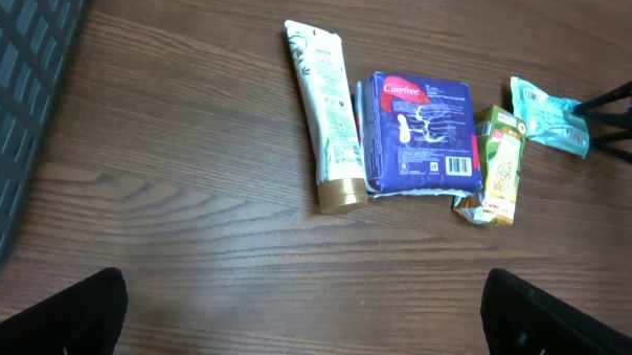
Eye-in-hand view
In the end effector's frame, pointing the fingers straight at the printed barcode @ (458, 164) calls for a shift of 165 mm to the right and 80 mm down.
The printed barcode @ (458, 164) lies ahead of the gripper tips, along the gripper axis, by 245 mm.
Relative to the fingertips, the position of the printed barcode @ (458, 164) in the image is higher.
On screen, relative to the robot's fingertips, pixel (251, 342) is lower.
